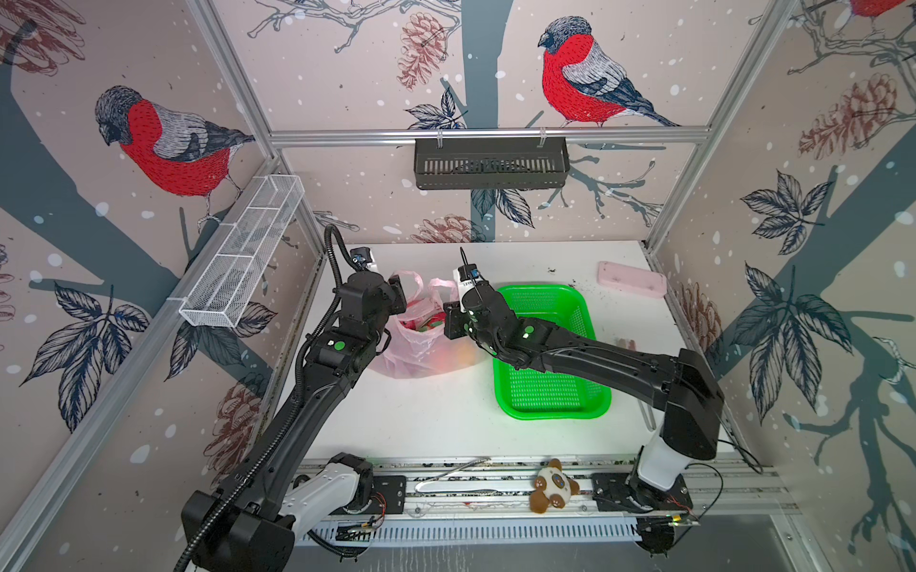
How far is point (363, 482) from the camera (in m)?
0.654
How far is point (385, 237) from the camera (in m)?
1.254
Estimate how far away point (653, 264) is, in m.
1.253
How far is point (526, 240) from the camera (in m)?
1.276
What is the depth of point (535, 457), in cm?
83.1
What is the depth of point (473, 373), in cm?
91.2
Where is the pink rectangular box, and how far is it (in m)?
(640, 280), 1.108 m
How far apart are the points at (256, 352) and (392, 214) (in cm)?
58.8
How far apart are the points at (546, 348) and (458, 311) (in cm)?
20.6
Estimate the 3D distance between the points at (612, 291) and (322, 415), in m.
0.919
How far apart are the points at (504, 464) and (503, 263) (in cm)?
62.2
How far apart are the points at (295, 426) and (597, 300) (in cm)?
91.9
